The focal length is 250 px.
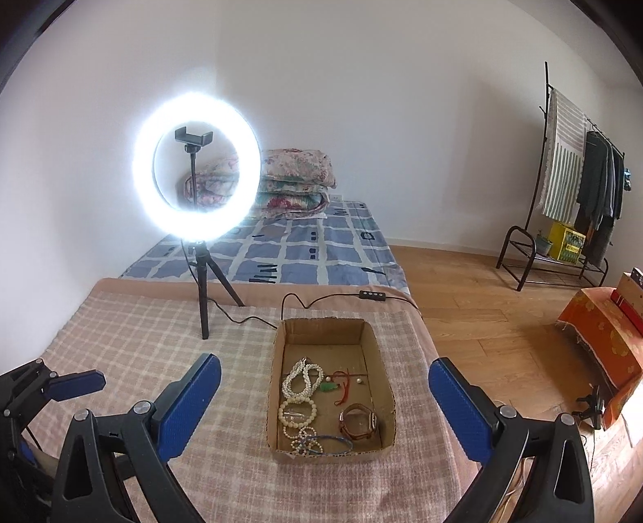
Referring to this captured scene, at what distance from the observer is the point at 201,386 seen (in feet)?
0.28

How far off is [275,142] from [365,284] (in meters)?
1.21

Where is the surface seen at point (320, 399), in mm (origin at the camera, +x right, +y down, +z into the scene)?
(-2, 224, 368)

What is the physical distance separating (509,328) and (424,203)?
3.349 feet

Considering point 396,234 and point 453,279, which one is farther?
point 396,234

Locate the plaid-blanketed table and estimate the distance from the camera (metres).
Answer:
[157,358], 0.409 metres

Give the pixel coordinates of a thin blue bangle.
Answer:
[333, 441]

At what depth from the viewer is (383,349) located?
47.6cm

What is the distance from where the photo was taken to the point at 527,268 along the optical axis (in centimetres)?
125.1

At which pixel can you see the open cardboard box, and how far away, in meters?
[384,407], 0.325 meters

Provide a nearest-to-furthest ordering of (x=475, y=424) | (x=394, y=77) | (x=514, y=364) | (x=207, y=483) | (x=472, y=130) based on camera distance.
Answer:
1. (x=475, y=424)
2. (x=207, y=483)
3. (x=514, y=364)
4. (x=394, y=77)
5. (x=472, y=130)

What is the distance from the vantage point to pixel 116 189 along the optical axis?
25.67 inches

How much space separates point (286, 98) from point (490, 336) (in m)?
1.75

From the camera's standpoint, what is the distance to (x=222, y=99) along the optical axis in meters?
1.32

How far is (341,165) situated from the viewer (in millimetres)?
1556

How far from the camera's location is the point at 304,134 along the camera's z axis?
1460 mm

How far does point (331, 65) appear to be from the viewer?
122.6 centimetres

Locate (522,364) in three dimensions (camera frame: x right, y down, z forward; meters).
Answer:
(0.896, 0.433, 0.781)

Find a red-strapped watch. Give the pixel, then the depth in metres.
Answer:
[358, 422], 0.326 metres

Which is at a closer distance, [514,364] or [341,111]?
[514,364]

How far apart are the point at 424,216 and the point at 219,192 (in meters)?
1.35
